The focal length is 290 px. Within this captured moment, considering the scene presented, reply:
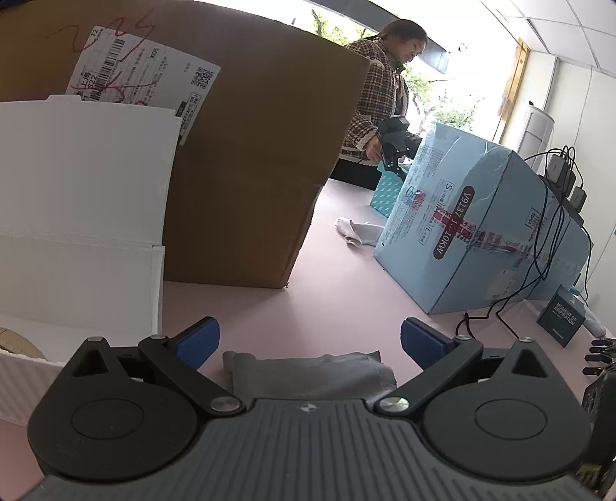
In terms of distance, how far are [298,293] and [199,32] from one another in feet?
1.02

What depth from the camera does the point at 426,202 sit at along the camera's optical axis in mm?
430

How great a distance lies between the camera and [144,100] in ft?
0.61

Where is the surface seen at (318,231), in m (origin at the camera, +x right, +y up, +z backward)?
(0.019, 0.040, -0.563)

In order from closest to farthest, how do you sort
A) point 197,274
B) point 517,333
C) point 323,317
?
point 197,274 → point 323,317 → point 517,333

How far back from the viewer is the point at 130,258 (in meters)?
0.18

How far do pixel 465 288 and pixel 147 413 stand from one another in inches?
18.99

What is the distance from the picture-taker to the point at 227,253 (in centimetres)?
30.2

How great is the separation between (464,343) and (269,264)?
10.35 inches

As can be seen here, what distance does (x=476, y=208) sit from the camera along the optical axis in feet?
1.17

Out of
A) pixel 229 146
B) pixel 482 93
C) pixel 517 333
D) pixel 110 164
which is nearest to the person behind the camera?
pixel 110 164

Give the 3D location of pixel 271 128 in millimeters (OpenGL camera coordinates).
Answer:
(-34, 112, -242)

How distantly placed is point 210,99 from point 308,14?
11.400 feet

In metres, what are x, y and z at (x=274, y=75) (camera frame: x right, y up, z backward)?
(-0.030, 0.154, -0.218)

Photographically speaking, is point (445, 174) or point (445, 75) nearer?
point (445, 174)

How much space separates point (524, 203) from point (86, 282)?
0.58 m

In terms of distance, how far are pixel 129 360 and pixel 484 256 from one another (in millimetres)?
470

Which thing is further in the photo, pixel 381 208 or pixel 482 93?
pixel 482 93

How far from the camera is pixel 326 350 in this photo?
293 millimetres

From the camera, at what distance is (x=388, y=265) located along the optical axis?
50.6 centimetres

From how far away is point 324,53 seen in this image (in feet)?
0.72

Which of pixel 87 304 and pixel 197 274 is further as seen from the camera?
pixel 197 274

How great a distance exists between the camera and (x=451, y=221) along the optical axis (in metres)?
0.39
